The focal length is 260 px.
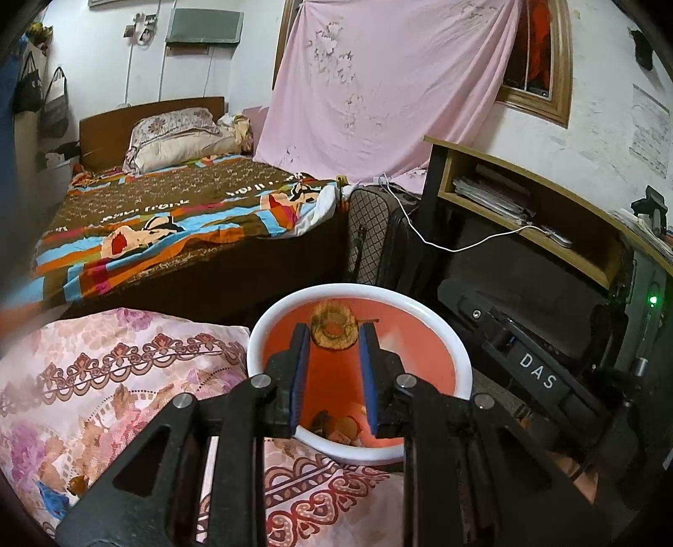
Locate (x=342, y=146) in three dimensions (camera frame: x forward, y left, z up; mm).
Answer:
(1203, -52, 614)

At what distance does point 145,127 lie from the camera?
1.367 m

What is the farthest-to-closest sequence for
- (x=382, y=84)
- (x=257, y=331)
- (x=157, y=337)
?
(x=382, y=84)
(x=257, y=331)
(x=157, y=337)

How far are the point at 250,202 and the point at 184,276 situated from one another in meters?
0.418

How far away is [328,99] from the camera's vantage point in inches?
46.10

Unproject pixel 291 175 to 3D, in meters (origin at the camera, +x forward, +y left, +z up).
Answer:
(1.220, 0.202, 0.462)

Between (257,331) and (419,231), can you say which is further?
(419,231)

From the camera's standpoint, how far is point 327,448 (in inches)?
7.14

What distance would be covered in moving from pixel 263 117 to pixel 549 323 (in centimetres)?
208.6

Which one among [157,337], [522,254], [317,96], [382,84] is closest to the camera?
[157,337]

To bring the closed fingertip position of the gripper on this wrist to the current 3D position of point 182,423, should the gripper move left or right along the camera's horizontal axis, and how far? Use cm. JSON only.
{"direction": "left", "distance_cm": 4.2}

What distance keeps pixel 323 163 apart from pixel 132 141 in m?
1.505

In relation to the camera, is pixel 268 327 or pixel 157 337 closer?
pixel 157 337

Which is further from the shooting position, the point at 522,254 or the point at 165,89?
the point at 165,89

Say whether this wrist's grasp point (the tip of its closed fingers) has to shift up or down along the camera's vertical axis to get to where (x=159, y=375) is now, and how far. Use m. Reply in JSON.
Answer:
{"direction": "down", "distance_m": 0.057}

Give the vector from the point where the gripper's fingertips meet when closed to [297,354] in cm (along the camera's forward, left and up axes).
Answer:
(-3.9, 1.3, 0.3)

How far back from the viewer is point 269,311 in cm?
32.5

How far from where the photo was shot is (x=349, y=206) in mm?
837

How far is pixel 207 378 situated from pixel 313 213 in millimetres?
625

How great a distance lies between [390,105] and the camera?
3.101ft

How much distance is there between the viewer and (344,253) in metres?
0.902

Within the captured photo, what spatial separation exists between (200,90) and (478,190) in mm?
2464

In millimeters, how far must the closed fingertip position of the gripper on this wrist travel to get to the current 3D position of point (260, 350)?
177

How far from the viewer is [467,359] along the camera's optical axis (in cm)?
28.0

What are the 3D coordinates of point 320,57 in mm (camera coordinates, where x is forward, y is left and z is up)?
(1109, 63, 1197)

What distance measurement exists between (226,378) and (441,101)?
3.491 feet

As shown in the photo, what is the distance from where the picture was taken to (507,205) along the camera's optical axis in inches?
19.95
